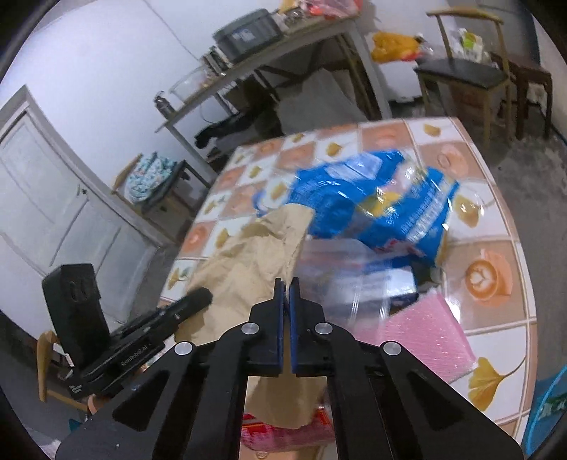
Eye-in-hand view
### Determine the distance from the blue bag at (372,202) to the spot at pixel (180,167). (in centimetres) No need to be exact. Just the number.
140

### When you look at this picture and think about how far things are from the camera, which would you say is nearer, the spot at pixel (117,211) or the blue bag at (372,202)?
blue bag at (372,202)

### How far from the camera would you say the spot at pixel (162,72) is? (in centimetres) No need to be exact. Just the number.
125

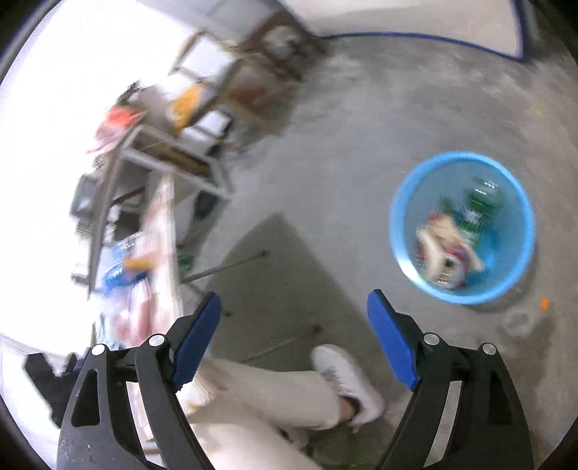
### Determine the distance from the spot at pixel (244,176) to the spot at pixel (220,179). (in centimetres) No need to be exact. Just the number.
25

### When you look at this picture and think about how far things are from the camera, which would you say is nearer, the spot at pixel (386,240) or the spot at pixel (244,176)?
spot at pixel (386,240)

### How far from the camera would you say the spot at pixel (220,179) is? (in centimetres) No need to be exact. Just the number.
127

